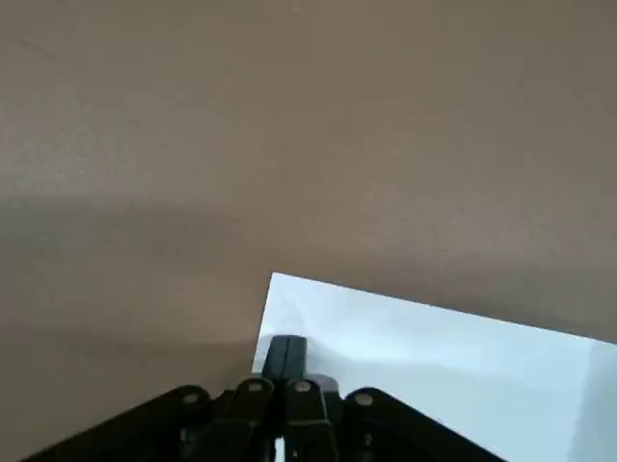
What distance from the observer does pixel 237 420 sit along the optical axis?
8.7 centimetres

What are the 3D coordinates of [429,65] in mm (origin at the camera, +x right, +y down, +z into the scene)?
(52, -75, 163)

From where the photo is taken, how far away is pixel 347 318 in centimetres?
15.6

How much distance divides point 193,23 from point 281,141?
0.062 metres

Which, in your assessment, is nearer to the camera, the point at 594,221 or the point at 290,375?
the point at 290,375

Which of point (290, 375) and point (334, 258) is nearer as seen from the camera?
point (290, 375)

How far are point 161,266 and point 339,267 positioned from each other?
74mm

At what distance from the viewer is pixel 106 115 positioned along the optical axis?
0.152 m

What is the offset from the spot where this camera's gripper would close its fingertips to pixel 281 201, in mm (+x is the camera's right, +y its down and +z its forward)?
(-4, -65, 1)

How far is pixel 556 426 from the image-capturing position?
6.37 inches

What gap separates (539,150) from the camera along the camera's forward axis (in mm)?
166

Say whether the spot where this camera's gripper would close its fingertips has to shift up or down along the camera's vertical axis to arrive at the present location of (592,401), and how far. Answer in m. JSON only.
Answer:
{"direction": "down", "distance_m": 0.022}

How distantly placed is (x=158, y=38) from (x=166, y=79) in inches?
0.70

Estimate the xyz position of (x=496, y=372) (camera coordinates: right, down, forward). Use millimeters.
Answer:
(81, 59, 161)

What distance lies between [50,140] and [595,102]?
23.6 centimetres

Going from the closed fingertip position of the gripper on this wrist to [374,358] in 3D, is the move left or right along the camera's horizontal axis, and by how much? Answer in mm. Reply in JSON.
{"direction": "right", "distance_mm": 35}

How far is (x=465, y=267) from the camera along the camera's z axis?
16.3cm

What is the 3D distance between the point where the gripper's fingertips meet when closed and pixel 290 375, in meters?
0.038

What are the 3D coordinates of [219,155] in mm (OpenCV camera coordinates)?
(-38, -34, 155)

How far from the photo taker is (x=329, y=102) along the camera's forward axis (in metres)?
0.159

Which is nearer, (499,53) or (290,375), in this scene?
(290,375)

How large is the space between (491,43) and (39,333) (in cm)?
22.8

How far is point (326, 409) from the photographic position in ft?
0.324

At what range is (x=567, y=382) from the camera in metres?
0.163

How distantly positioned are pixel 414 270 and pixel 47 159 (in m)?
0.158
